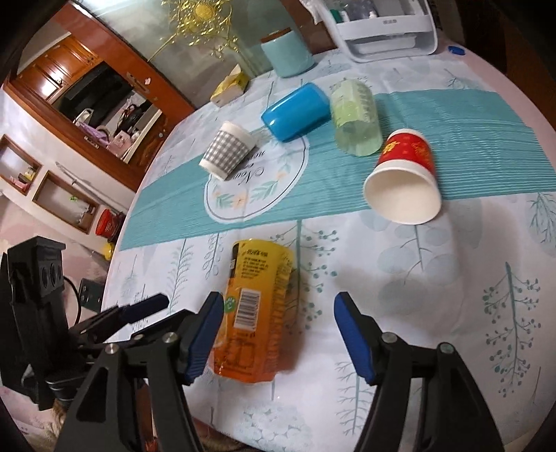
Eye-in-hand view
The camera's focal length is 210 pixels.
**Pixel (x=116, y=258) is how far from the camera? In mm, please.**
514 mm

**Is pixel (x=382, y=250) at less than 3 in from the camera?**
no

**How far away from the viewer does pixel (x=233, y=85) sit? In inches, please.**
19.7 in

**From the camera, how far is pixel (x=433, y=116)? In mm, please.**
207 mm

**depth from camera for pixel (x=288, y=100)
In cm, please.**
27.3 cm

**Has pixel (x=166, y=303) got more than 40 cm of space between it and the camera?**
no

